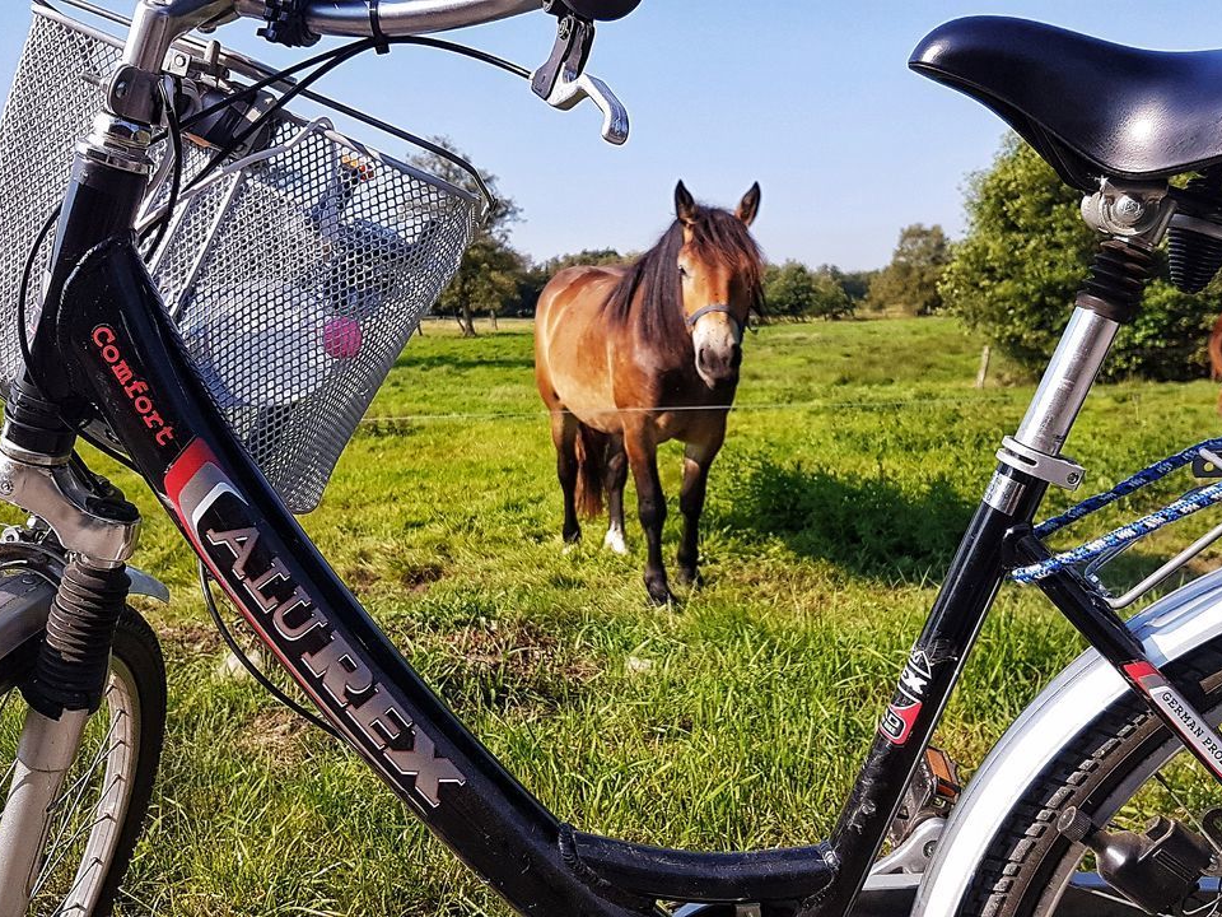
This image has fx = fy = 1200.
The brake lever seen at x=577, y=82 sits 62.8 cm from the camera.
